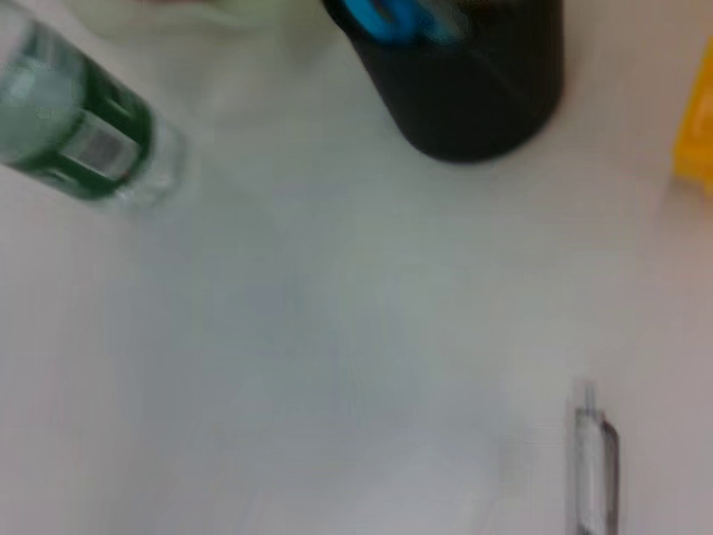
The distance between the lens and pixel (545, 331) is twenty-eight centimetres.
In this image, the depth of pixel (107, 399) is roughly thirty-four centimetres.
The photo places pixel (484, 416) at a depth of twenty-eight centimetres.
